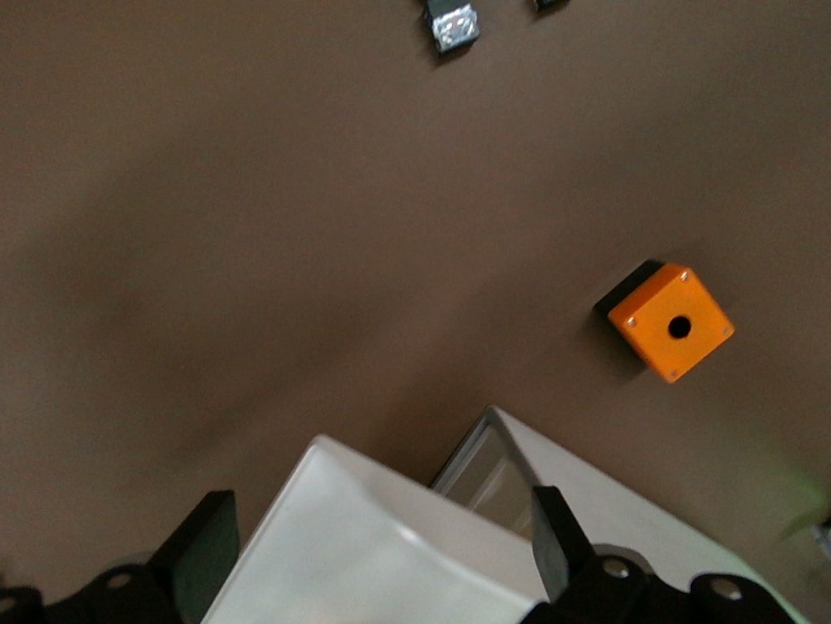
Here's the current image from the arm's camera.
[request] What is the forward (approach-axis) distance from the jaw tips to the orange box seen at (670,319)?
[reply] 271 mm.
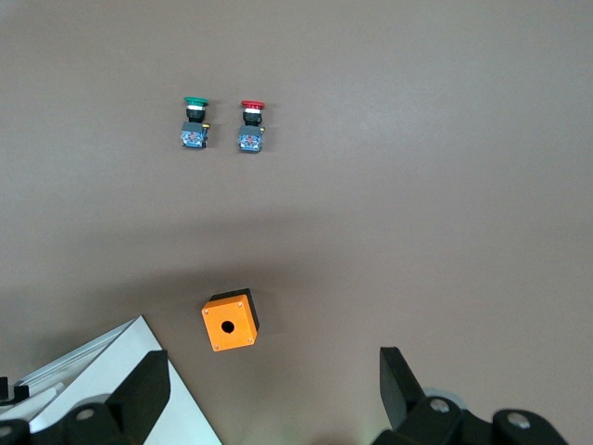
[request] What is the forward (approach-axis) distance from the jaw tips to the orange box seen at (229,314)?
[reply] 414 mm.
